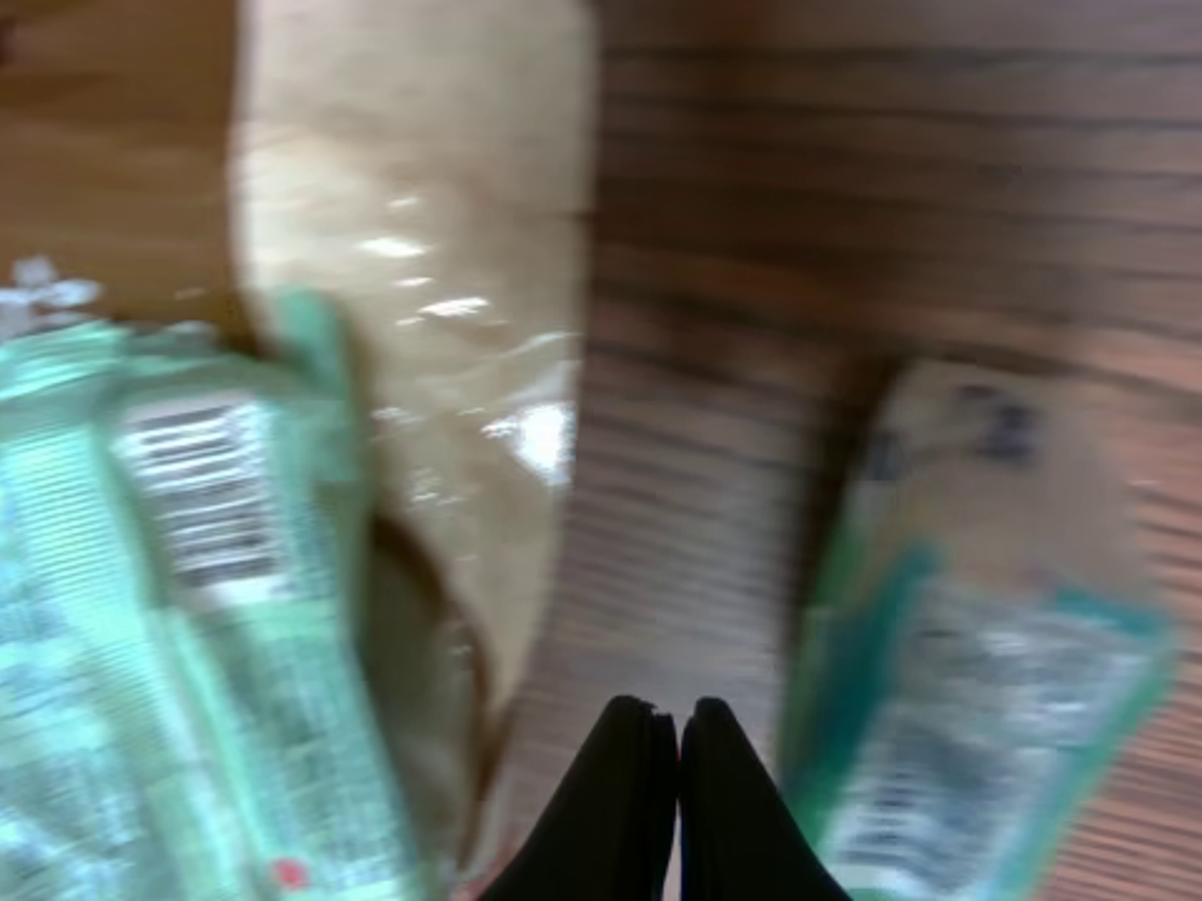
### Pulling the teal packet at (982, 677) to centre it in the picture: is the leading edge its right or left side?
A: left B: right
A

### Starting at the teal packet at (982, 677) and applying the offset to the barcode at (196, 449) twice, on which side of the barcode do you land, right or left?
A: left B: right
A

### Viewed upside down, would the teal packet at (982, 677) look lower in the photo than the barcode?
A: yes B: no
B

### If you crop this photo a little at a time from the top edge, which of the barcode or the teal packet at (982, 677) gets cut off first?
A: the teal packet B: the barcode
B

